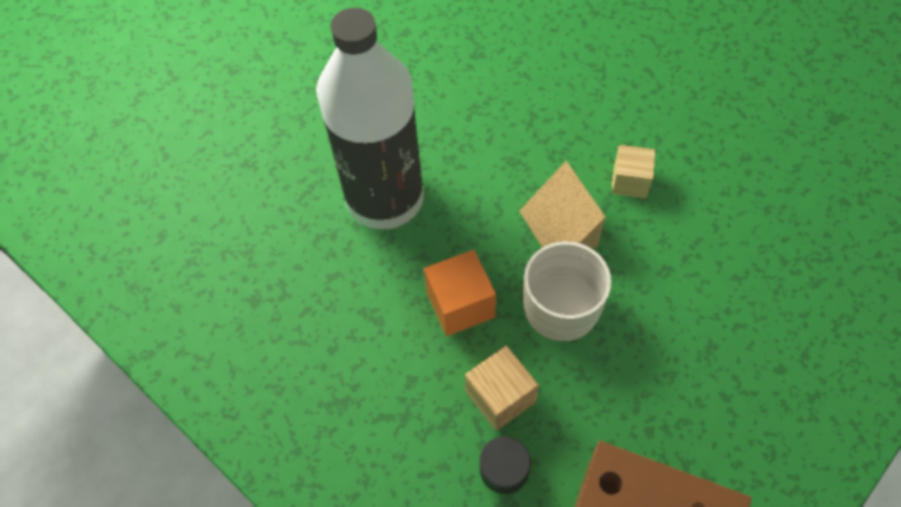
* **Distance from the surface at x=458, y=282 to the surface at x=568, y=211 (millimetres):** 116 millimetres
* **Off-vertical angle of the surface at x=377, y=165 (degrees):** 0 deg
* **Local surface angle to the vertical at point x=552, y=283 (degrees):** 89 deg
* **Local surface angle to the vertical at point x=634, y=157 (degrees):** 90 deg
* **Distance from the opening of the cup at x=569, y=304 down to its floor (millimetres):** 45 millimetres
